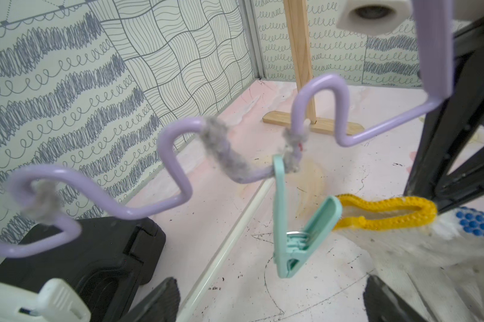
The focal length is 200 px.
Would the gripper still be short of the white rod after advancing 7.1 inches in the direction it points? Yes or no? No
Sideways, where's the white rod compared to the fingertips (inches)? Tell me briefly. From here, 3.5 inches to the left.
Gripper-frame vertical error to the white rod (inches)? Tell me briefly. Estimate: 5.2 inches down.
